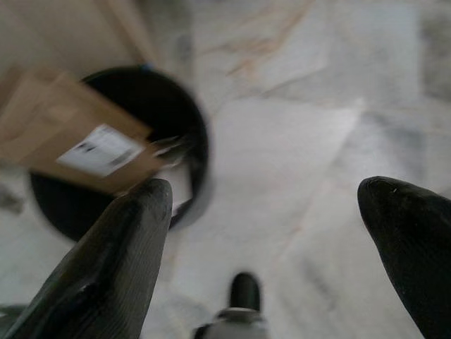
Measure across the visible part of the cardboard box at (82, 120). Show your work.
Physical span ≈ 15.7 cm
Endpoints: (64, 179), (92, 89)
Span in the image = √((92 - 64)² + (179 - 89)²) = 94 px
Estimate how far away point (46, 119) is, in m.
0.370
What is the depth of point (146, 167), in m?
0.540
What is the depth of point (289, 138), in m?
0.706
